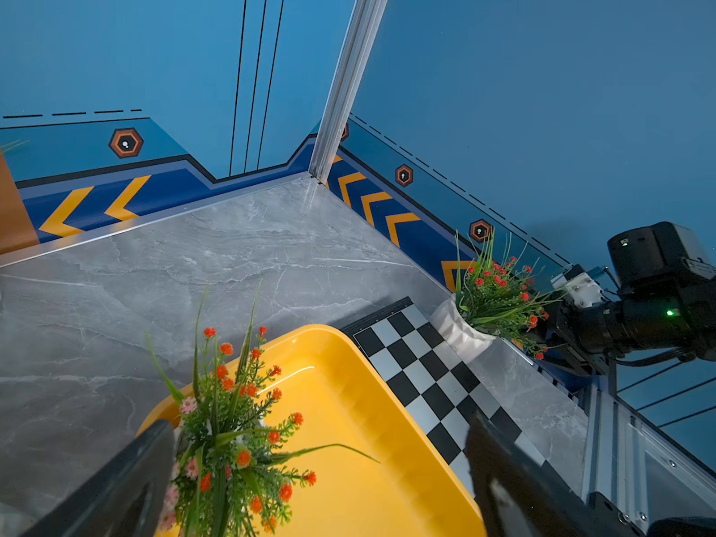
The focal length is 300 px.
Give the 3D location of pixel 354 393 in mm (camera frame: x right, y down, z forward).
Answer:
(-7, 149, 388)

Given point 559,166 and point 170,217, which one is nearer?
point 170,217

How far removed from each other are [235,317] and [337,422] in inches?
7.61

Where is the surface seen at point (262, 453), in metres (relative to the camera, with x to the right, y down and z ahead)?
(-0.064, 0.114, 0.193)

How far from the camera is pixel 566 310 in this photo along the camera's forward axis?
0.457 meters

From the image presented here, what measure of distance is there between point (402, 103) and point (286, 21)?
271 mm

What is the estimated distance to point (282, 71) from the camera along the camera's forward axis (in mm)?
550

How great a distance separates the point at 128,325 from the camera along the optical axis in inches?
13.80

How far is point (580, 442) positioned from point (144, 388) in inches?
25.17

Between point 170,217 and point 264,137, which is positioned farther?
point 264,137

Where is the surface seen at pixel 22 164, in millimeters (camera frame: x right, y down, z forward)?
(-417, -121, 322)

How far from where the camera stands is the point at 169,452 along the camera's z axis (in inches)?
3.34

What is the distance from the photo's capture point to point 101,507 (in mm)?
57

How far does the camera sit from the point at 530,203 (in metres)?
0.587

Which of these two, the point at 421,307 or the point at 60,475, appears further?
the point at 421,307

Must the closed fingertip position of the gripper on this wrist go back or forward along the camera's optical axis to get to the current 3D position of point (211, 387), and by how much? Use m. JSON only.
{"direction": "forward", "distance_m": 0.106}

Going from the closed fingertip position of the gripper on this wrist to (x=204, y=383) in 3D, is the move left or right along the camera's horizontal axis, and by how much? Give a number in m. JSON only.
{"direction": "left", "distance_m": 0.097}

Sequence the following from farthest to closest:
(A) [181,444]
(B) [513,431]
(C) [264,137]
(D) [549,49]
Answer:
(C) [264,137]
(D) [549,49]
(B) [513,431]
(A) [181,444]

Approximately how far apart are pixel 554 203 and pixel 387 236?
344 millimetres

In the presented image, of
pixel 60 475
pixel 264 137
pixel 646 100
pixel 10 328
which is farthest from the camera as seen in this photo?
pixel 264 137

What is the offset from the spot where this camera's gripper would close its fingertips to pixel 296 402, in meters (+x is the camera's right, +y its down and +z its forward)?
(-0.067, 0.107, 0.277)

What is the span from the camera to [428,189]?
68.1cm

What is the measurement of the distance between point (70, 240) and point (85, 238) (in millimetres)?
18

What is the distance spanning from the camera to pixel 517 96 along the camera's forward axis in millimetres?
541

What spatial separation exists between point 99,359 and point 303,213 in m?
0.429

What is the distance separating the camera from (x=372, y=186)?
2.488 ft

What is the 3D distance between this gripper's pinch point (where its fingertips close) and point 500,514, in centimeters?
5.2
